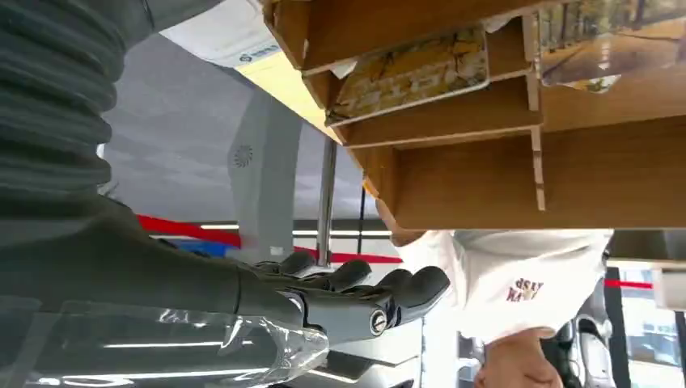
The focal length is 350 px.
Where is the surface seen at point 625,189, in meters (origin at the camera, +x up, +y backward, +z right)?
(0.004, -0.203, 0.165)

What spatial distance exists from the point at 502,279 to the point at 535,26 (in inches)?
32.69

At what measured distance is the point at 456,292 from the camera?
894mm

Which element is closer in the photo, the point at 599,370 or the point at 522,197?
the point at 522,197

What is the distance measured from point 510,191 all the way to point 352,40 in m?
0.15

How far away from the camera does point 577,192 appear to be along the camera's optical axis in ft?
0.70

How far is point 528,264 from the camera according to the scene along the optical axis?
839 mm

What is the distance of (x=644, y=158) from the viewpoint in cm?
20.2

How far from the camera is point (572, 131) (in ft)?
0.74

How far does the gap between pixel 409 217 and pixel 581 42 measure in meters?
0.15

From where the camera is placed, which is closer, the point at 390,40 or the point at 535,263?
the point at 390,40

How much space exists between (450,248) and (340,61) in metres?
0.77

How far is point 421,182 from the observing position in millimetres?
268

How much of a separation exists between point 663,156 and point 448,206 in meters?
0.12

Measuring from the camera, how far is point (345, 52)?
6.53 inches

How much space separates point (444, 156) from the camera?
0.869 ft

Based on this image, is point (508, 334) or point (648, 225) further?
point (508, 334)

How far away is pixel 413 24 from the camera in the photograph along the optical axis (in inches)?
5.90

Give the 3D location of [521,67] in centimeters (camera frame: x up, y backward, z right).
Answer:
(5.4, -14.5, 7.4)

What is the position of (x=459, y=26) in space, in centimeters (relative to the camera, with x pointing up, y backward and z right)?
(6.8, -13.9, 4.6)

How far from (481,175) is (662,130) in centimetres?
10.2

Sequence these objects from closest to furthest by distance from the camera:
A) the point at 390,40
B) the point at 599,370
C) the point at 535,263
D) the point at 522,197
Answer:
the point at 390,40 → the point at 522,197 → the point at 535,263 → the point at 599,370

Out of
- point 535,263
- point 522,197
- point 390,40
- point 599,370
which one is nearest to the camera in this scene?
point 390,40
